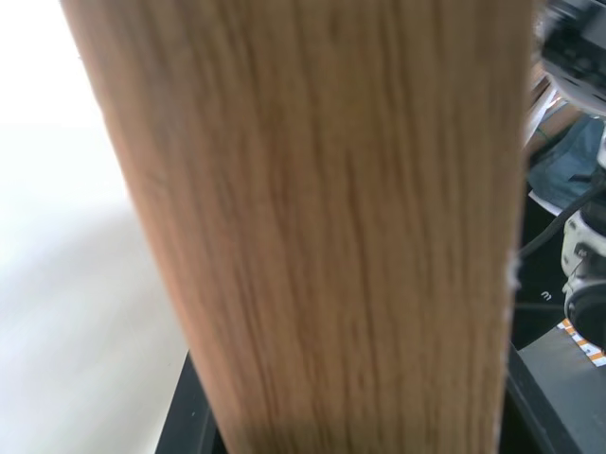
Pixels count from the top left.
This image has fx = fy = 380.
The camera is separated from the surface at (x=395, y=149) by five centimetres.
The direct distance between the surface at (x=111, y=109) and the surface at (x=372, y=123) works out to three centimetres.
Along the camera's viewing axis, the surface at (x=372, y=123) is five centimetres out.
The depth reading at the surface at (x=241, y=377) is six centimetres.
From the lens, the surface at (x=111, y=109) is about five centimetres away.
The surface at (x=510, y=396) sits seven centimetres from the camera.
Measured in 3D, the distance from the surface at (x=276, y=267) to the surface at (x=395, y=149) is two centimetres.
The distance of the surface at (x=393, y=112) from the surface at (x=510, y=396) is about six centimetres.
